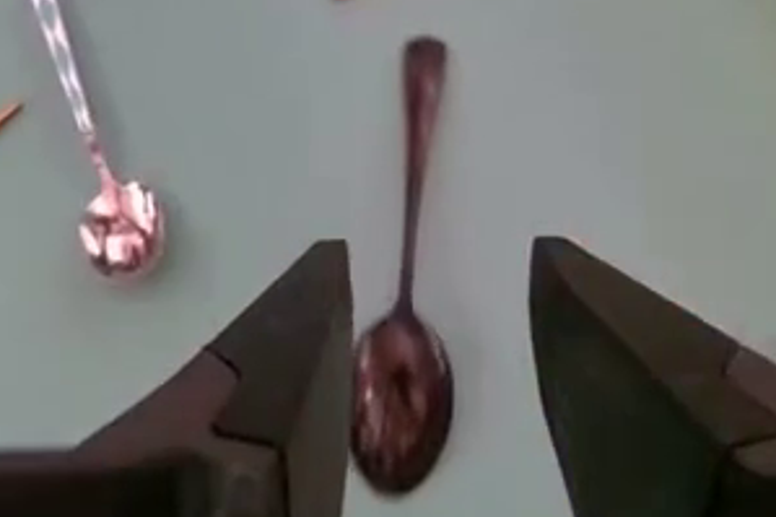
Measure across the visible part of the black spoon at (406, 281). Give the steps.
True span: about 19.8 cm
Opposite edges: (399, 495), (416, 40)
Span in the image = sqrt((416 - 399)^2 + (495 - 40)^2) = 455 px
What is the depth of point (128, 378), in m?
0.350
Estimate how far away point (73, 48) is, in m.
0.418
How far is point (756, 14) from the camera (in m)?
0.394
